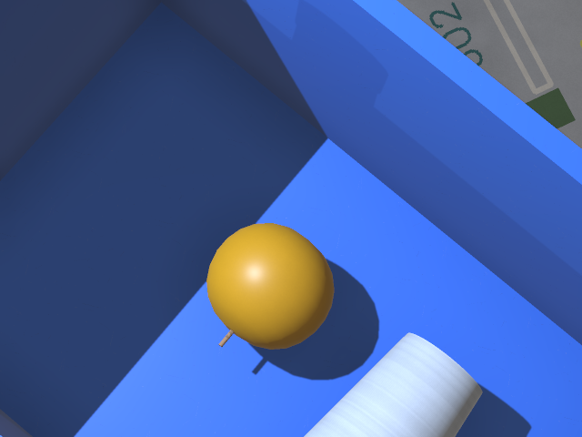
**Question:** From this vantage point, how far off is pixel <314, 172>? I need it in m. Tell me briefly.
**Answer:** The distance between the lens and pixel <314, 172> is 0.843 m.

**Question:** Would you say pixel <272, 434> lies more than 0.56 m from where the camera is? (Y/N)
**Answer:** Y

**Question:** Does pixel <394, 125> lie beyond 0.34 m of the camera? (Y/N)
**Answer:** Y

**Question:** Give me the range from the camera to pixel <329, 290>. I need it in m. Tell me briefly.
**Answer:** Pixel <329, 290> lies at roughly 0.781 m from the camera.

